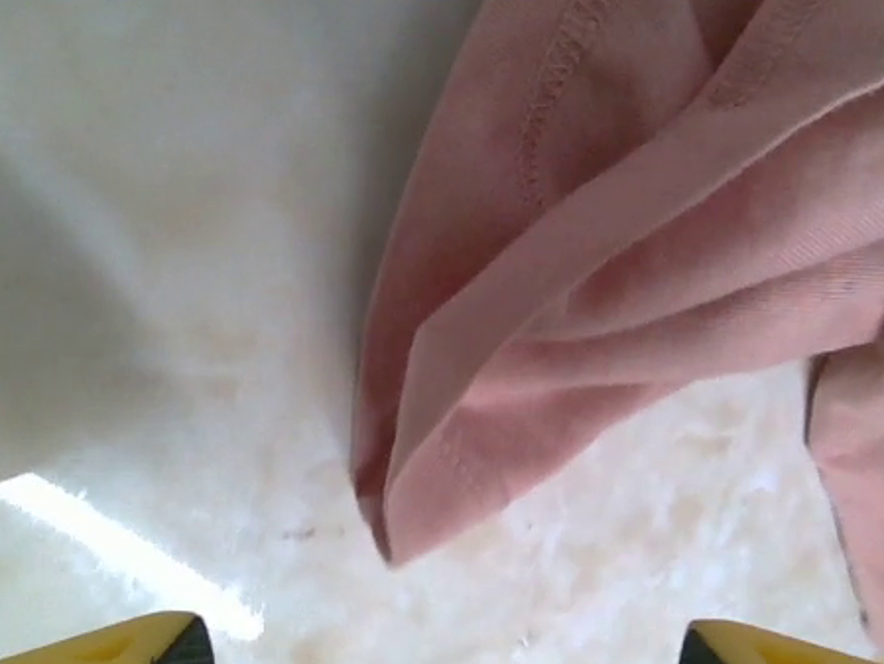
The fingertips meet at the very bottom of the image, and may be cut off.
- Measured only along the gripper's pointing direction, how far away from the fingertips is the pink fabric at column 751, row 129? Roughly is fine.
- About 4 cm.
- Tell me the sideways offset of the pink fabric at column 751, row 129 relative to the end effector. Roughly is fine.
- Roughly 4 cm to the right for the pink fabric at column 751, row 129.
